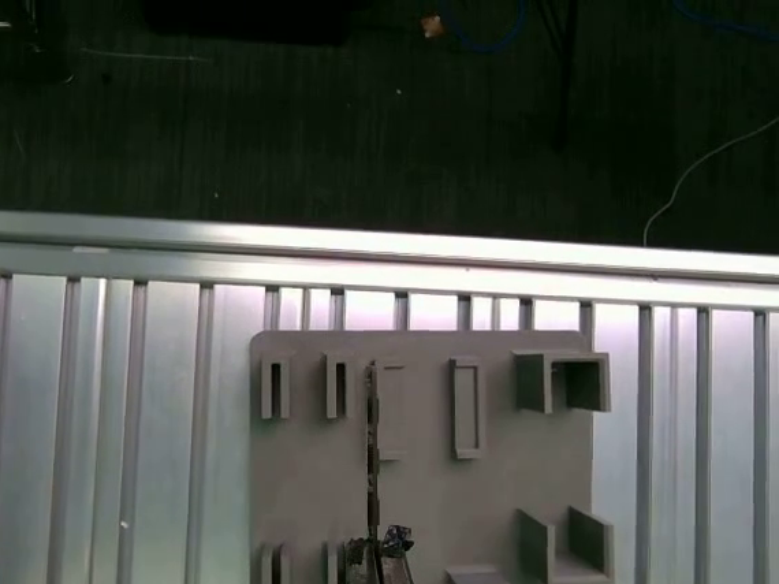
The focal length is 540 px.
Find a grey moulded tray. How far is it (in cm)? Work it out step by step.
Position in the image: (485, 424)
Endpoints: (250, 476), (591, 476)
Apparent size = 591 - 250 = 341 px
Real size ≈ 21.0 cm
Depth = focal length * real size / apparent size = 540 * 21.0 / 341 = 33.3 cm
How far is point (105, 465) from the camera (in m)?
0.32
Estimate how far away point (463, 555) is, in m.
0.33
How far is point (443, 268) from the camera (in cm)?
34.1
